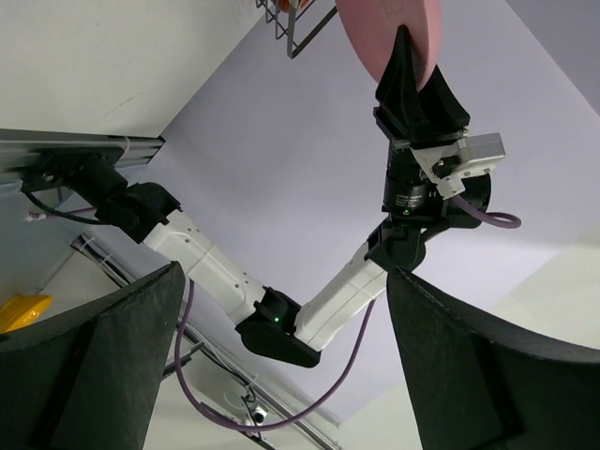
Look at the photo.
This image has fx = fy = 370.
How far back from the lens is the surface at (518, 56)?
778 millimeters.
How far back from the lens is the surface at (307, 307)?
562 millimeters.
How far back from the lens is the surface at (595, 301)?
1037 millimeters.
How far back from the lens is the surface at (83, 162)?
521 millimeters.
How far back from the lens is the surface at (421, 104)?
382 millimeters.
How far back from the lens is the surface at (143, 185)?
549 millimeters.
